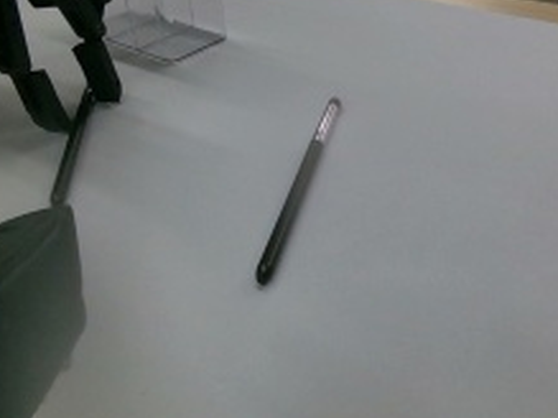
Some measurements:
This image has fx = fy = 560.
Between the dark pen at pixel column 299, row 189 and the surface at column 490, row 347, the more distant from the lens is the dark pen at pixel column 299, row 189.
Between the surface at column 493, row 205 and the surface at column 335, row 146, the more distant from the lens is the surface at column 335, row 146.
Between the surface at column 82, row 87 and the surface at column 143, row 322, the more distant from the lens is the surface at column 82, row 87.
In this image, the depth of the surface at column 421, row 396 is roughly 7in.
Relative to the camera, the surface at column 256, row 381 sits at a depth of 8in.
